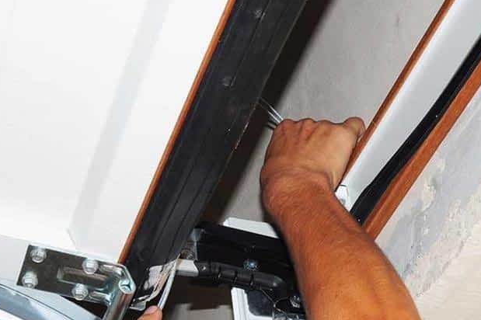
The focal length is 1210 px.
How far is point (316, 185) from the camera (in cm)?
113.2
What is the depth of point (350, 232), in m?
1.061
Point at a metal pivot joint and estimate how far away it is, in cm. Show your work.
Location: (81, 285)
Edge pixels: (26, 254), (127, 309)
Apparent span = sqrt((127 - 26)^2 + (309 - 254)^2) = 115 px
True span ≈ 9.3 cm
Distance from the camera = focal length * true span / apparent span = 1210 * 9.3 / 115 = 97.9 cm
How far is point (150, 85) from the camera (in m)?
0.823
